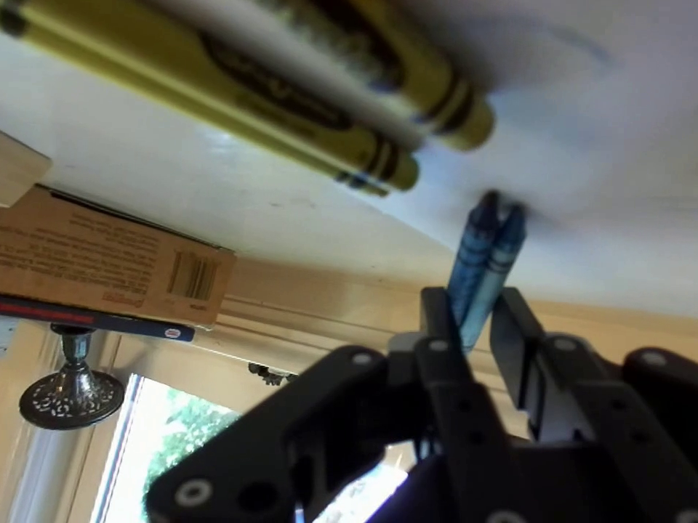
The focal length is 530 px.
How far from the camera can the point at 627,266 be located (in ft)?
0.53

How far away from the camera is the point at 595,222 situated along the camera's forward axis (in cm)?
12.5

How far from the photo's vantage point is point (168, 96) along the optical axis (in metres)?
0.08

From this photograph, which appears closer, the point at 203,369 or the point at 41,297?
the point at 41,297

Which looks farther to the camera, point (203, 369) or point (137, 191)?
point (203, 369)

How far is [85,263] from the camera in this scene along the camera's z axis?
0.28 meters

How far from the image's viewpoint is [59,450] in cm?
58.0

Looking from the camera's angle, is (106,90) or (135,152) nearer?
(106,90)

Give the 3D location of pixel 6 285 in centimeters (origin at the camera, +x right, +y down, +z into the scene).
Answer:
(-15.7, 1.1, 25.1)

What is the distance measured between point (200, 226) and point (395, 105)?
0.23 metres

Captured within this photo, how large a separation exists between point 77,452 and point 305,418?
59.2 cm

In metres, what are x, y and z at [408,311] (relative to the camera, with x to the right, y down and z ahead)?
(0.041, 0.034, 0.357)

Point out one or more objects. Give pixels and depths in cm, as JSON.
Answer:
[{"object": "paper", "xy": [672, 160], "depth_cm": 8.3}, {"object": "darker stick", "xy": [469, 258], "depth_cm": 13.7}, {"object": "cardboard box", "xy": [91, 250], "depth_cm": 28.1}, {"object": "blue crayon", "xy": [492, 279], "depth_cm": 14.3}]

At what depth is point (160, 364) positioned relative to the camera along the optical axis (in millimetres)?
560

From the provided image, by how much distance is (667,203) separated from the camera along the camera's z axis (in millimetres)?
102

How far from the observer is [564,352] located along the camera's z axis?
12.1 centimetres

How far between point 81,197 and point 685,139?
271 mm

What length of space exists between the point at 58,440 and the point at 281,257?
0.41 metres
